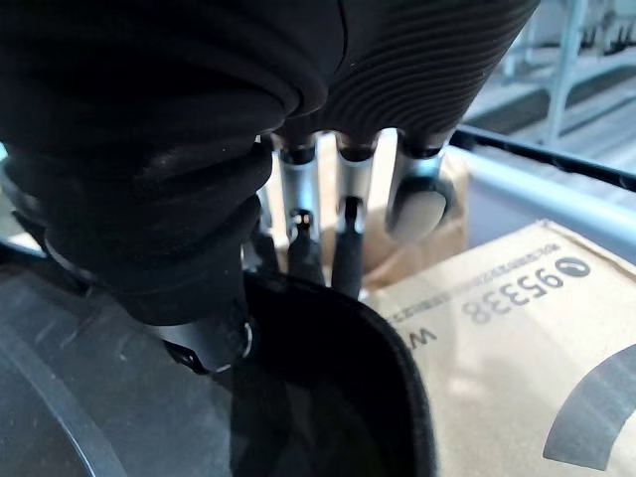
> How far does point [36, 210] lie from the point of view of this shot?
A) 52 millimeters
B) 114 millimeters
A
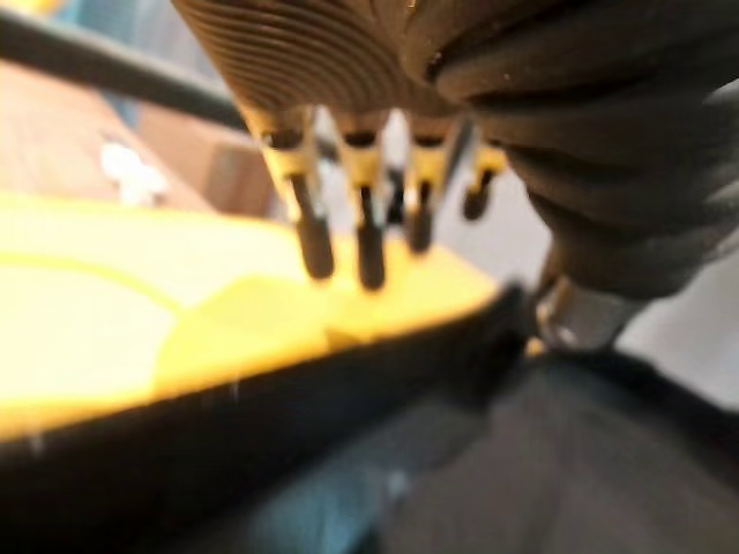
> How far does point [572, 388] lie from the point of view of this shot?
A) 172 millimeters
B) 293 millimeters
A
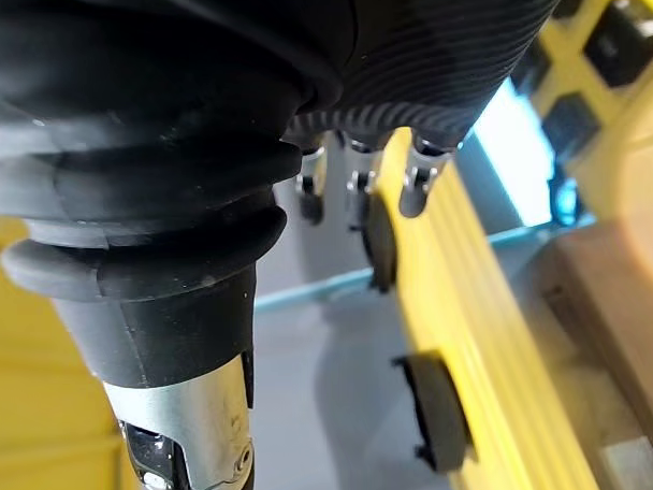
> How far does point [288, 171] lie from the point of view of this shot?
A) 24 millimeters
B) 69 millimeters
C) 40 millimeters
B
